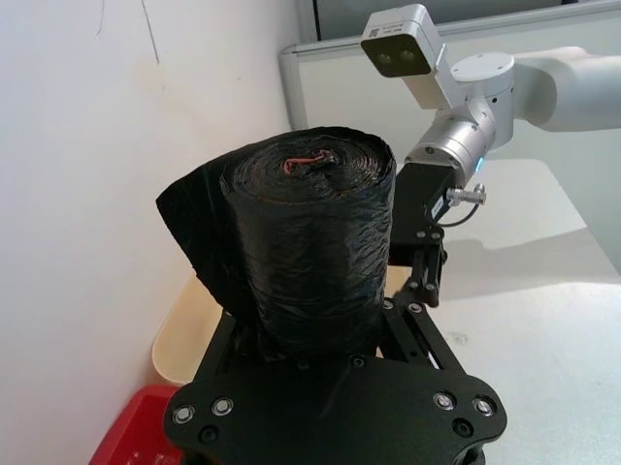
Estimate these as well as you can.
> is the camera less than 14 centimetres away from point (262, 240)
Yes
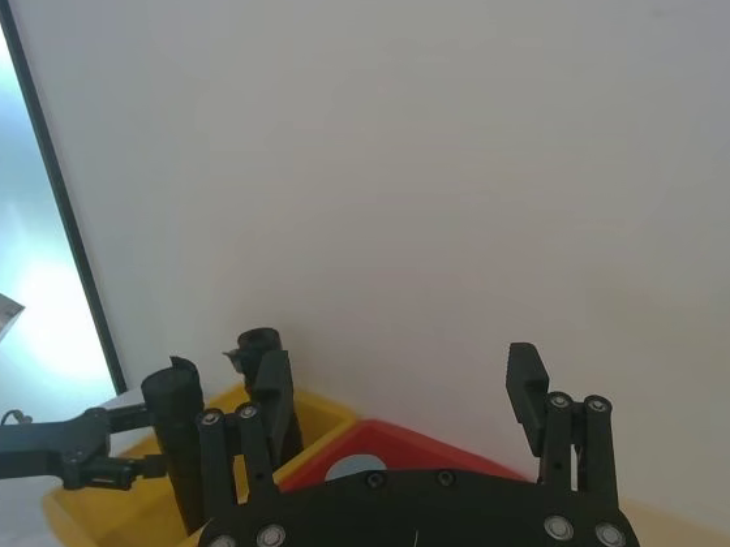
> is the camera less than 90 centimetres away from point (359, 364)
Yes
